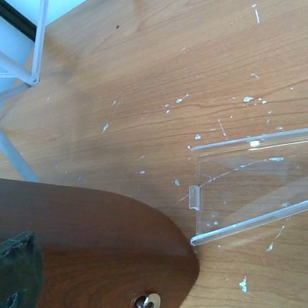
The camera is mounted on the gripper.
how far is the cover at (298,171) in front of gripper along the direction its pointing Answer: Around 107 mm forward.
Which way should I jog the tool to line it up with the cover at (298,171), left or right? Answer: Right, that's it.
